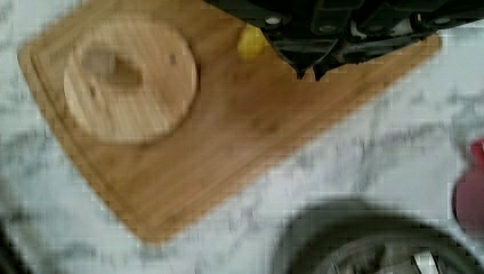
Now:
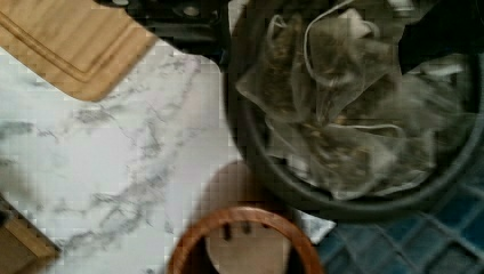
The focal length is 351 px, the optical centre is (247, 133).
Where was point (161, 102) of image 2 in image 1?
[210, 259]
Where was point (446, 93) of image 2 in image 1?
out of view
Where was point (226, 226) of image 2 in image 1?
out of view
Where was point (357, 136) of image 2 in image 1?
out of view
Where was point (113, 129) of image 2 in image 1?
out of view
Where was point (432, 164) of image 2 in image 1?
out of view
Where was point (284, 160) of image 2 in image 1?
out of view
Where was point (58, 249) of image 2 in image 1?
out of view
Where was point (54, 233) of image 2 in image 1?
out of view
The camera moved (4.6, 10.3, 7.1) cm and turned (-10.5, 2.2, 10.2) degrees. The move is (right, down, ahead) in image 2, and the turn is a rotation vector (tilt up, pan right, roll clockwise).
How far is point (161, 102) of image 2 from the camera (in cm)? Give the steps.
Same point in image 1: (210, 259)
Lens distortion: small
Without the rotation = (210, 259) rotated by (10.5, -2.2, -10.2) degrees = (215, 196)
Parallax in y = 196 - 102 = 94 px
Pixels from centre = 196 - 133 = 63 px
Depth = (focal length · move down - pixels from centre · move ahead) / parallax = (351 · 10.3 - 63 · 7.1) / 94 = (3615.3 - 447.3) / 94 = 3168 / 94 = 33.7 cm
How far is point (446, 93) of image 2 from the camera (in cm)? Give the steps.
Same point in image 1: out of view, so can't triangulate
Estimated depth ≈ 19.8 cm
